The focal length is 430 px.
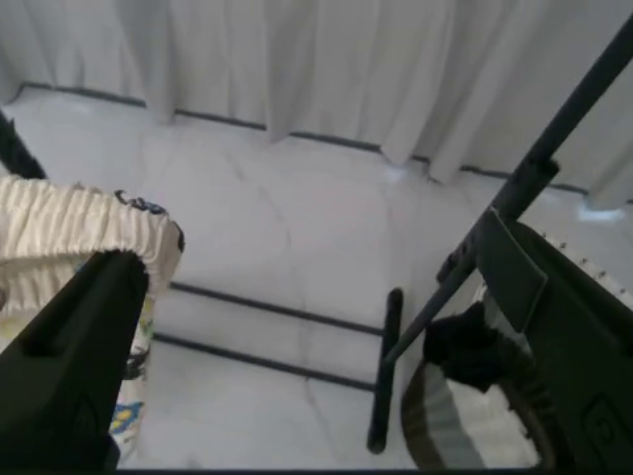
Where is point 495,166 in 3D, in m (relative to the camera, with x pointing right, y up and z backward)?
(0.568, 0.226, -1.402)

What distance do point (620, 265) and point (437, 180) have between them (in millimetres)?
587

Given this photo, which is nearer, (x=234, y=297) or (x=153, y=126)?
(x=234, y=297)

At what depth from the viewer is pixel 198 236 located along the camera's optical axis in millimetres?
1208

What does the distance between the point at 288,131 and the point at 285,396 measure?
82.6 cm

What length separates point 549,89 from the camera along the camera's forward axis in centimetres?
113.2

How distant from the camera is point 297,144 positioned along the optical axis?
1423 millimetres

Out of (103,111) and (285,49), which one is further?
(103,111)

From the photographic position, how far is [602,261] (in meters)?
1.311

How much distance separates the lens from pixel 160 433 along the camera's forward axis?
93.2 cm

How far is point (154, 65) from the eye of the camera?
1255mm

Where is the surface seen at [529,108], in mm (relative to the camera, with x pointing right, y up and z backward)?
(574, 349, -1189)

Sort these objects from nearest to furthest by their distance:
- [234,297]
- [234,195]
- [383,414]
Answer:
[383,414], [234,297], [234,195]

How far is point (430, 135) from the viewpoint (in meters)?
1.311

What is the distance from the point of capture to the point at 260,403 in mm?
993

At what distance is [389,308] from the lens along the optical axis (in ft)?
3.726

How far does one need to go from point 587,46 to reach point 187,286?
1.133 metres

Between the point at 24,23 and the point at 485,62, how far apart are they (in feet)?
4.422

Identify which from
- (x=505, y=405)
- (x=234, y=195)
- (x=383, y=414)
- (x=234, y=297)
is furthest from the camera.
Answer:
(x=234, y=195)

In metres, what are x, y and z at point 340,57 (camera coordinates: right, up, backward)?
(0.067, 0.510, -1.218)

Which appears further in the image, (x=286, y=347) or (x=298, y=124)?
(x=298, y=124)

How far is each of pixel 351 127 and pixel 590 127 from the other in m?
0.668

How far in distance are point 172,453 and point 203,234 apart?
56.8 centimetres
